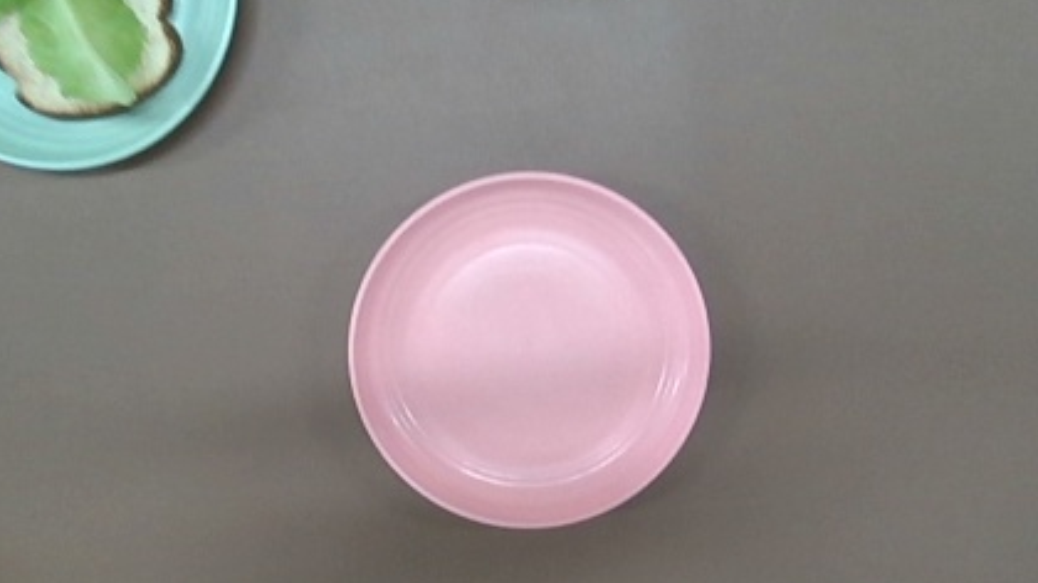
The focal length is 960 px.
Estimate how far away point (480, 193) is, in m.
0.518
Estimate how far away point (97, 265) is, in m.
0.541
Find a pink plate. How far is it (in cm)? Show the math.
Pixel: (530, 319)
Endpoints: (349, 350), (708, 350)
Size in pixels = 708 - 349 = 359 px
Physical size: about 19.7 cm
Distance = focal length * physical size / size in pixels = 960 * 19.7 / 359 = 52.7 cm
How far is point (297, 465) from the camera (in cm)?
56.2
